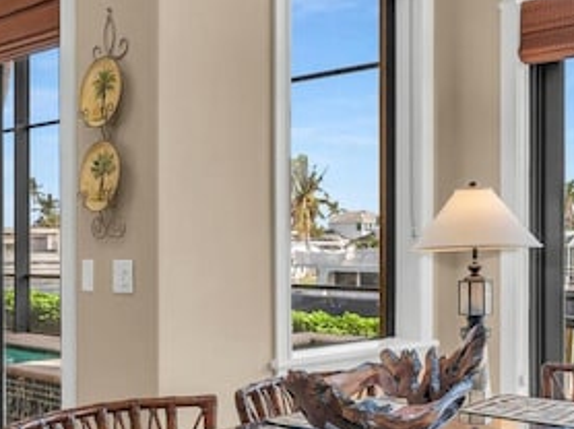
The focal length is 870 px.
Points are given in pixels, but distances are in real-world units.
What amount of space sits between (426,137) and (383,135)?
0.21 m

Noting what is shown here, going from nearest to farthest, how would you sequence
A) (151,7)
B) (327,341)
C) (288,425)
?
(288,425), (151,7), (327,341)

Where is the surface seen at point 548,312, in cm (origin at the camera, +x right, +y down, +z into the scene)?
(123, 46, 402)

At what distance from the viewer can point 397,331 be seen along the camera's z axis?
4150 millimetres

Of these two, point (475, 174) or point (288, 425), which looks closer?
point (288, 425)

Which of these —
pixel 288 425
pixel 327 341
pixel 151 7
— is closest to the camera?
pixel 288 425

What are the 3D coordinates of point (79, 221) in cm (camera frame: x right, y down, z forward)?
(-77, 3, 333)

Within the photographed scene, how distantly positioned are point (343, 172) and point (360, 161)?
0.42 feet

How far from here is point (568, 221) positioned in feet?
13.0

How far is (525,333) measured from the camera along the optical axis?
13.1 feet

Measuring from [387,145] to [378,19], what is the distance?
61 cm

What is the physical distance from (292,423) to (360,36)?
233 cm

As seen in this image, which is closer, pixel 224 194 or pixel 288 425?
pixel 288 425

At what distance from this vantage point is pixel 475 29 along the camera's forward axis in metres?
4.22

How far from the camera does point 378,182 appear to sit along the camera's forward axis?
4.18 meters

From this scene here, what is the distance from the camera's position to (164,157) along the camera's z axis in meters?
3.02

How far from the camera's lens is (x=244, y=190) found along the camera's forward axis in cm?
326

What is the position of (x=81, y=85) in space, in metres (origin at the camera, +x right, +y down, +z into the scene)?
(-0.75, -0.47, 3.32)

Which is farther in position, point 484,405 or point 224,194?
point 224,194

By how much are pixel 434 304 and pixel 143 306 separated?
1.64 meters

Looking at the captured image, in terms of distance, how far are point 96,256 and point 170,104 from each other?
64cm

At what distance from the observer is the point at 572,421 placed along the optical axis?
2.27 metres

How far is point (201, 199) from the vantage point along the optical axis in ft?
10.2
